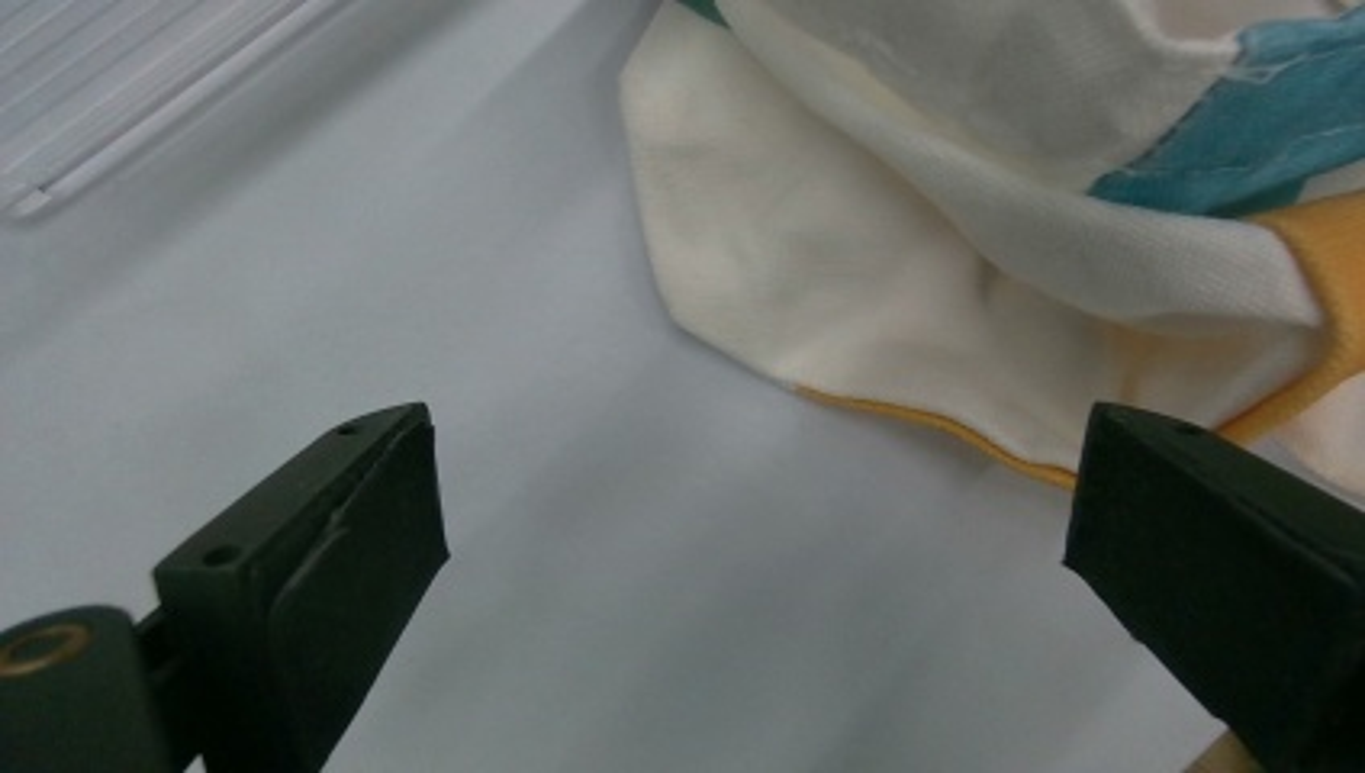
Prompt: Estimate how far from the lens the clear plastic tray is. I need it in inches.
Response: 6.0

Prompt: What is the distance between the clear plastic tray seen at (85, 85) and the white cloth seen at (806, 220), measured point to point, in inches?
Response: 6.3

